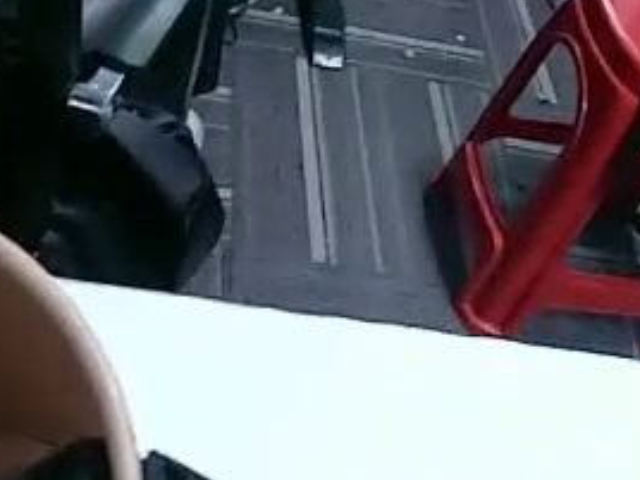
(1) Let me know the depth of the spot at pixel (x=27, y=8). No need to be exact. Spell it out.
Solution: sixty-four centimetres
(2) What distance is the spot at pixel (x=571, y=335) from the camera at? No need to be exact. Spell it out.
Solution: one hundred fifty centimetres
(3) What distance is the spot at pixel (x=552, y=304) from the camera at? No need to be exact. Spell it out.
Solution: one hundred forty-two centimetres
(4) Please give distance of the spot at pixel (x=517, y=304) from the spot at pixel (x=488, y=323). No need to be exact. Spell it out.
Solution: six centimetres
